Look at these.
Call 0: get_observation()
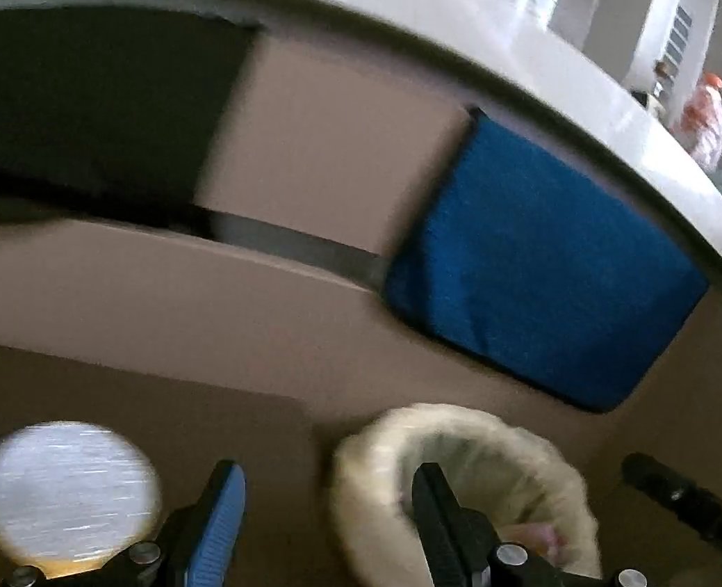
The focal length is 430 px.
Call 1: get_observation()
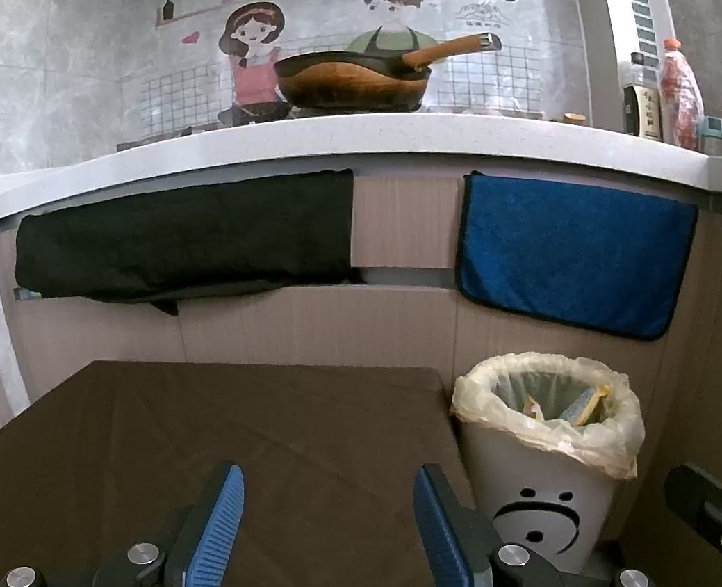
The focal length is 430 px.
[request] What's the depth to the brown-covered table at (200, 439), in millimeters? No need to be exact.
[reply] approx. 429 mm
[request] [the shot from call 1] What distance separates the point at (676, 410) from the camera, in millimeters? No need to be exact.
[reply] approx. 569 mm
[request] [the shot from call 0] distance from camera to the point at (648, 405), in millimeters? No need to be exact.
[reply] approx. 464 mm
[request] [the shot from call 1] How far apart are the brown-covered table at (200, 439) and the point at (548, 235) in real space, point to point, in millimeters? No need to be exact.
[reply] approx. 515 mm
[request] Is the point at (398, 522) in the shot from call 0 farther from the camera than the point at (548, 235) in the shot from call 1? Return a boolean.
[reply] false
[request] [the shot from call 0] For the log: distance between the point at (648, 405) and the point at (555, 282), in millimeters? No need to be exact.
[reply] approx. 283 mm
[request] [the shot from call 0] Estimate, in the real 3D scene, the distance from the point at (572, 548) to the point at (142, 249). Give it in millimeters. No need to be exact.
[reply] approx. 424 mm
